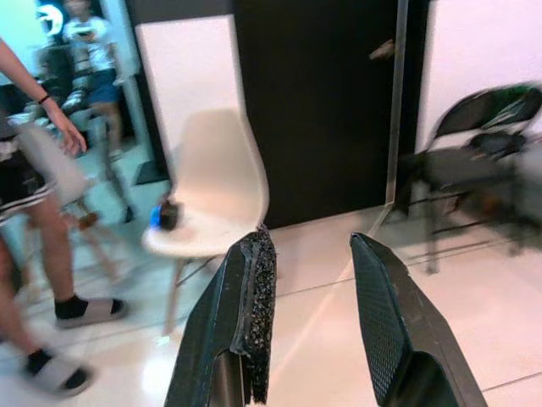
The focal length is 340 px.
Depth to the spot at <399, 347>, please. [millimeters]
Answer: 70
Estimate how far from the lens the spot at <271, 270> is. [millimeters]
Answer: 91
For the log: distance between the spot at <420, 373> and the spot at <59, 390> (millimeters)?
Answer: 1280
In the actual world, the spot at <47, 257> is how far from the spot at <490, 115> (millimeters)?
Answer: 1577
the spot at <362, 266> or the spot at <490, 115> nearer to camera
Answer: spot at <362, 266>
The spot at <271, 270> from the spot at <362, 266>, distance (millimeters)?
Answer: 26
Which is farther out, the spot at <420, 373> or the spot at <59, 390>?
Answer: spot at <59, 390>
